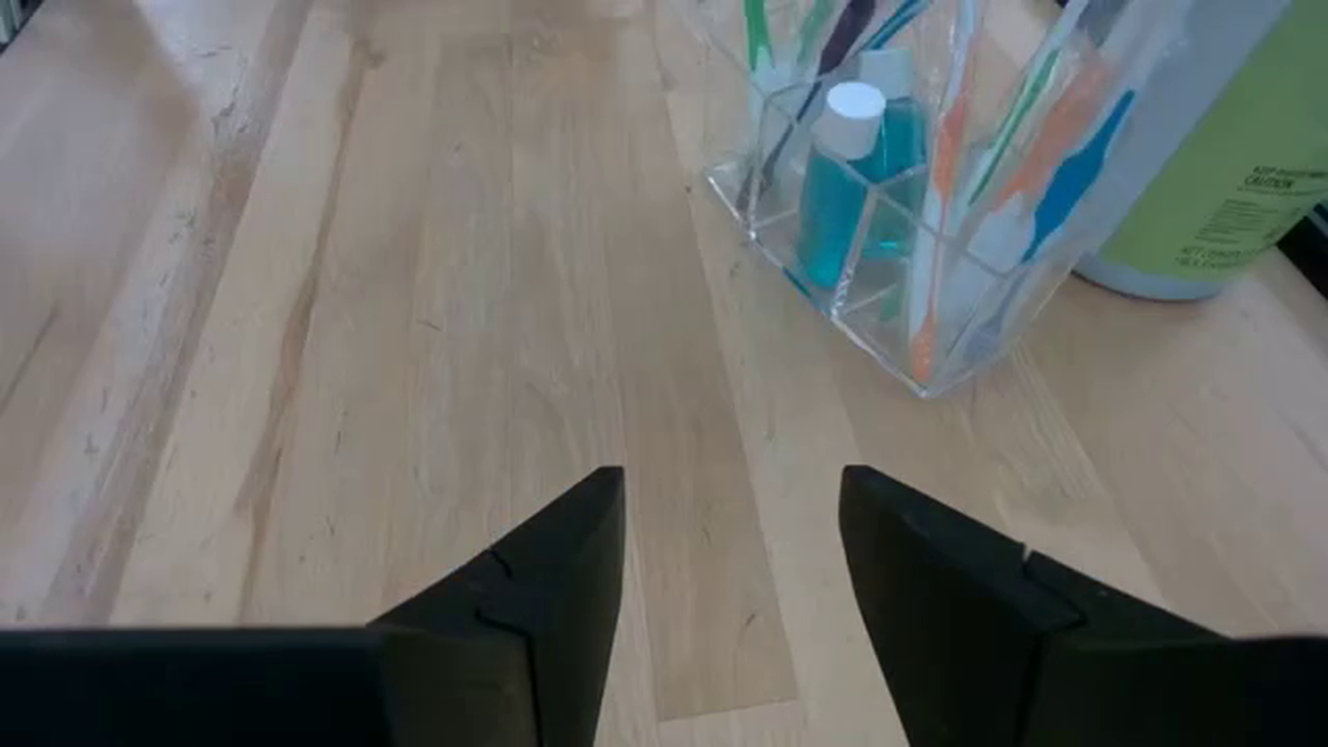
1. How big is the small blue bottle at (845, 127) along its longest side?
Around 9 cm long.
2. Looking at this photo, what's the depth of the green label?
Roughly 27 cm.
